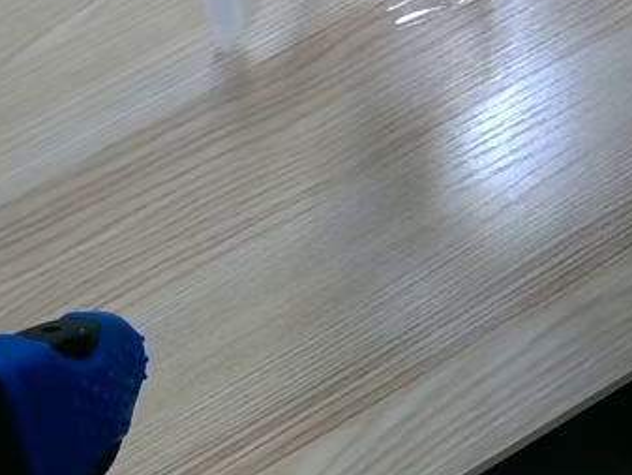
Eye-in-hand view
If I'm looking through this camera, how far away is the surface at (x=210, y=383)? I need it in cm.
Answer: ~27.5 cm
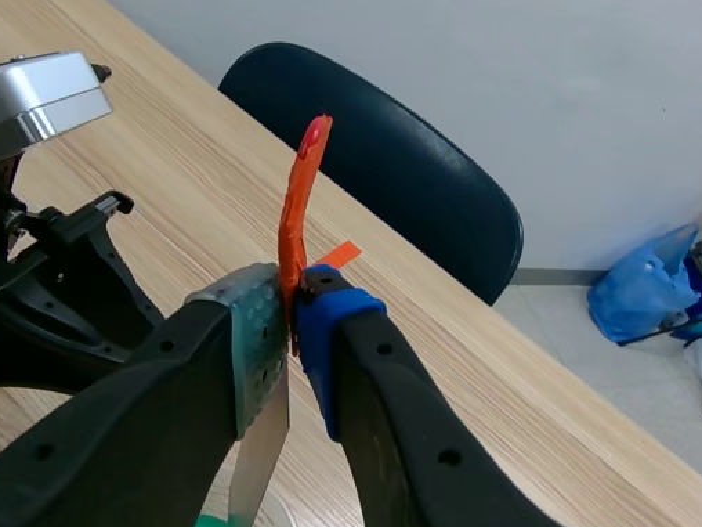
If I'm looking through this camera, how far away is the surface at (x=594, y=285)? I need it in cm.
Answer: ~191.4 cm
